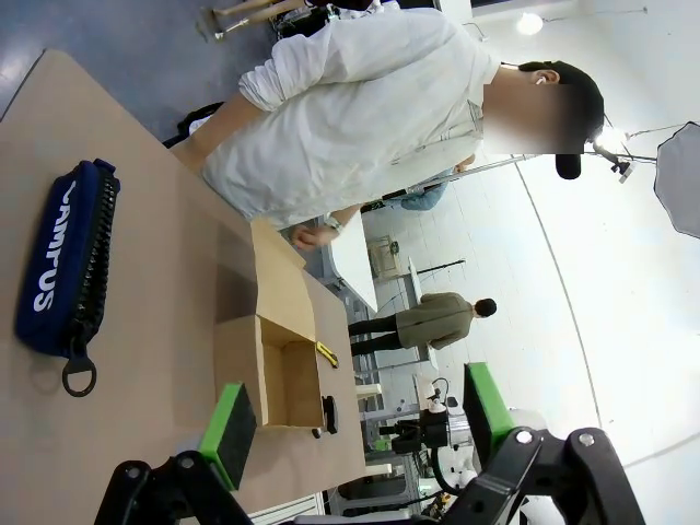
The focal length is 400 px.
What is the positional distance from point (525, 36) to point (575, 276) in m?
3.40

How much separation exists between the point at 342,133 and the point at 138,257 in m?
0.44

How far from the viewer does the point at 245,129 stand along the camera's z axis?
2.483 ft

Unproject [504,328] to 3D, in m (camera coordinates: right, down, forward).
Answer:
(1.687, 0.669, 4.133)

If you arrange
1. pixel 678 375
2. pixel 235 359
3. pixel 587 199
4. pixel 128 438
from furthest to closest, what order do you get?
pixel 587 199
pixel 678 375
pixel 235 359
pixel 128 438

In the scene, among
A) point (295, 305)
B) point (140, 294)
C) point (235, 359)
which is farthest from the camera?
point (295, 305)

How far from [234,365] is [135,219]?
27.5 centimetres

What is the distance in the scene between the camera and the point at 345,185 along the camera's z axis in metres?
0.83

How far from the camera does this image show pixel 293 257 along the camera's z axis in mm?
858

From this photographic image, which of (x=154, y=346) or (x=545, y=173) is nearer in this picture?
(x=154, y=346)

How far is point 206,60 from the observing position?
2.29 metres

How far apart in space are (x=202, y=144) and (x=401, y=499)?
2.56 metres

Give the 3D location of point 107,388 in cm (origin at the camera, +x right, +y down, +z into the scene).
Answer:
(-28.9, 14.2, 39.0)

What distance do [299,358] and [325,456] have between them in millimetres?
291

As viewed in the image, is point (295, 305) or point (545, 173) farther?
point (545, 173)

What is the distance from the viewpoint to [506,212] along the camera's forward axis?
4.54m

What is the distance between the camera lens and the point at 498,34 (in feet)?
15.40

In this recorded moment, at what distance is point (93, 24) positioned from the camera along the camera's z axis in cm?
128.1

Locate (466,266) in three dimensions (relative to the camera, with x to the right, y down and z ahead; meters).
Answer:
(1.337, -0.023, 4.515)

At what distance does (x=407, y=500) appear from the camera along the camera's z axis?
2.38 m

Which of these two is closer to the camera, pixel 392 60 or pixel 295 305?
pixel 392 60

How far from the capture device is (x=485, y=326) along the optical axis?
13.834ft

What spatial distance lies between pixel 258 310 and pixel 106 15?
5.945 feet
